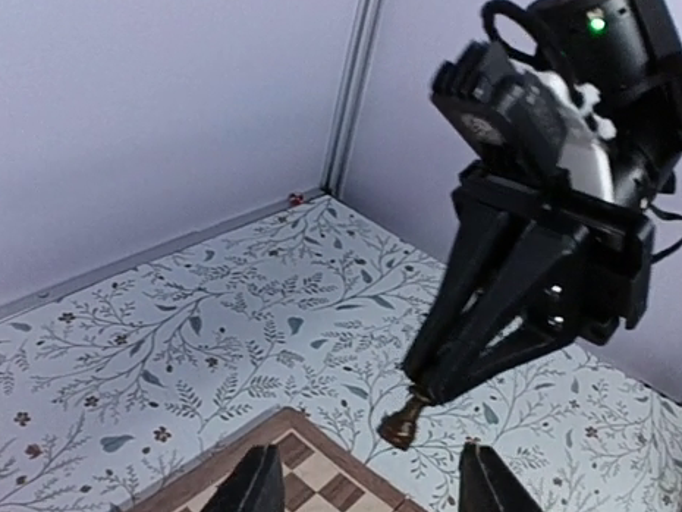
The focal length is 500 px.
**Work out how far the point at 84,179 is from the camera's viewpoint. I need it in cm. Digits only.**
54.0

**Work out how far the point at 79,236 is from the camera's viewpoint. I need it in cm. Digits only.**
57.4

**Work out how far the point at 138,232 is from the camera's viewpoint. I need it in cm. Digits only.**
65.1

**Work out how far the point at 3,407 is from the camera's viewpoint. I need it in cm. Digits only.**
40.5

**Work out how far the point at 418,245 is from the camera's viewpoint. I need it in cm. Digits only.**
86.0

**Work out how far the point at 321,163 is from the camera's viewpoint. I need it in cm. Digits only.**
89.8

